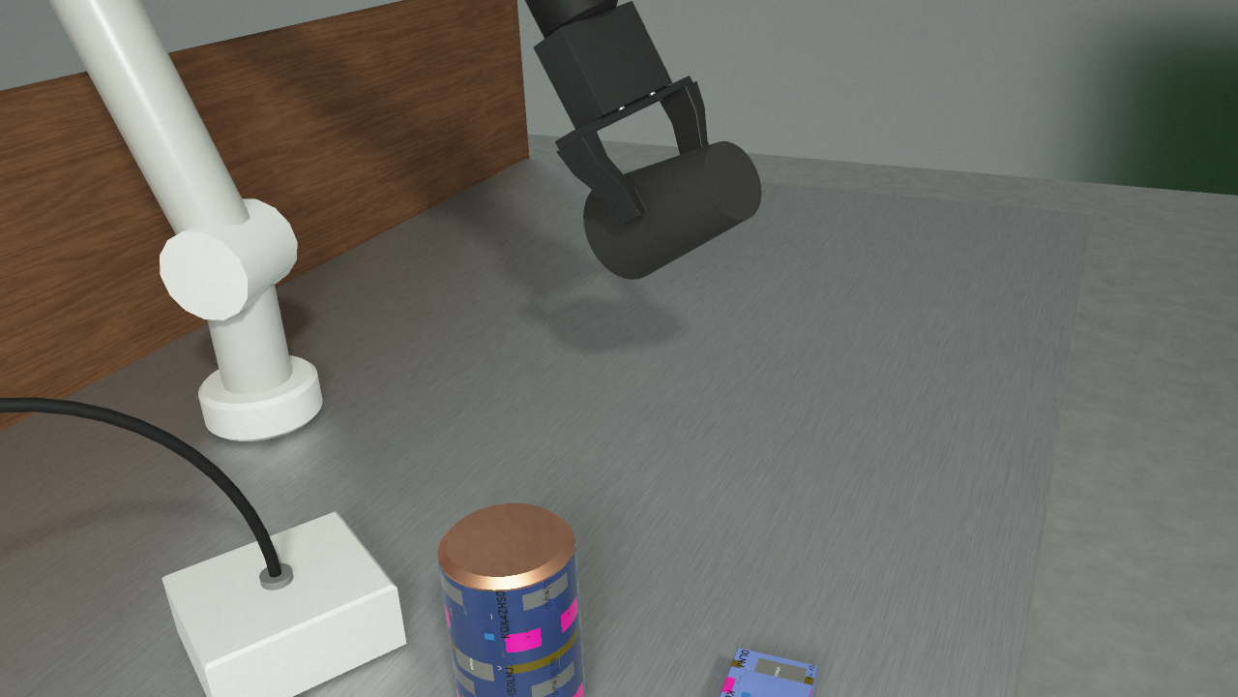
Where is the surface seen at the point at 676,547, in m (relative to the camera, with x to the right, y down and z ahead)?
(0.038, 0.132, 0.668)

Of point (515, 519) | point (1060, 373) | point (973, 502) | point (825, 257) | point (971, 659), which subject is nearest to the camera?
point (515, 519)

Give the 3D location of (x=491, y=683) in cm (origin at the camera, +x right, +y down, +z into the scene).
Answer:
(-6.1, 16.0, 48.2)

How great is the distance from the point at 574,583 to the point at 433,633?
15.9 cm

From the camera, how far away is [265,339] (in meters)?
0.800

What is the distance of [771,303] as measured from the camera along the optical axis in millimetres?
1020

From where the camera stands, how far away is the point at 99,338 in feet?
2.997

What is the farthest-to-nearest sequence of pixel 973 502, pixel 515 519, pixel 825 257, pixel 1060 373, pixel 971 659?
pixel 825 257, pixel 1060 373, pixel 973 502, pixel 971 659, pixel 515 519

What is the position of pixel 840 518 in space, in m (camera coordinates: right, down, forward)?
(0.152, 0.117, 0.690)

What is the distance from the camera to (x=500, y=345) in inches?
37.62

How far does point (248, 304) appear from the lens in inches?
30.37

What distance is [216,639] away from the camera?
0.538m

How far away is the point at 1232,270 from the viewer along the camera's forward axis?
3407mm

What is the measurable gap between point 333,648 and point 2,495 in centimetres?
36.3

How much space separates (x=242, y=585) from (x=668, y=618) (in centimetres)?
25.0

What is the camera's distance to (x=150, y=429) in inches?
19.77

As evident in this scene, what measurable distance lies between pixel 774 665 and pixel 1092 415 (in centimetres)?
236.4

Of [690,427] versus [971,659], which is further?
[690,427]

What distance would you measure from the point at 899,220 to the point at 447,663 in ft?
2.808

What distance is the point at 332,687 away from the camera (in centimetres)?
56.6

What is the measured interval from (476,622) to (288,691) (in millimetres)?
159

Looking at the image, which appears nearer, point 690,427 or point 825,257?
point 690,427
